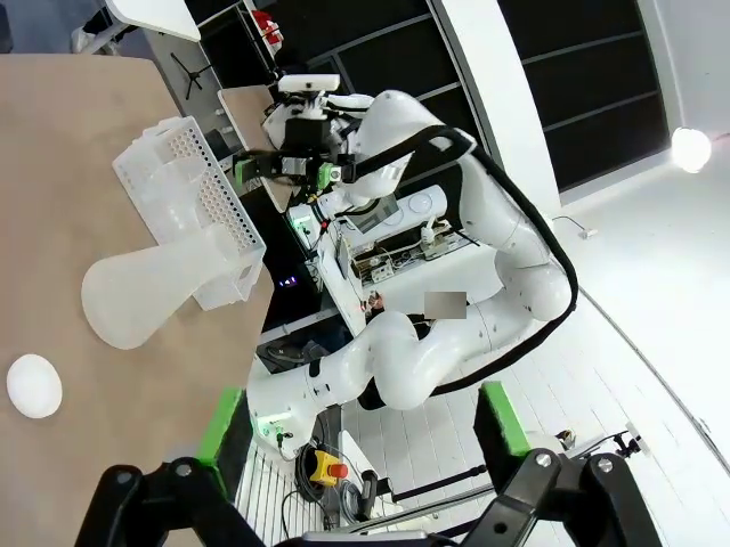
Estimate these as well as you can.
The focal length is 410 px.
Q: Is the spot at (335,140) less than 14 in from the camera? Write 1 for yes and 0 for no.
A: 0
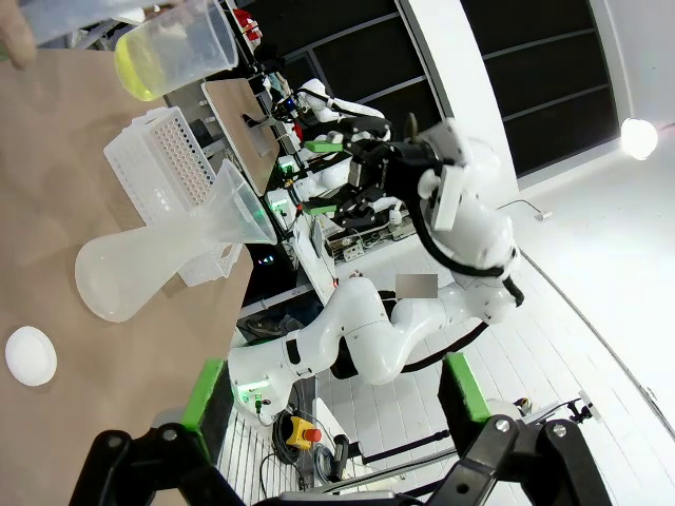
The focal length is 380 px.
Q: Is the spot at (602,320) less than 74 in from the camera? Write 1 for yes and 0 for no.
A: 0
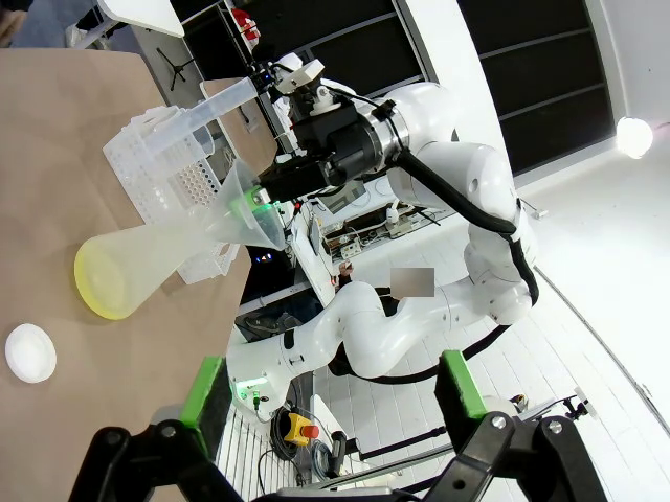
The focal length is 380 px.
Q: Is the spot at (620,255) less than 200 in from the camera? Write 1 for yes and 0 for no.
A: 1
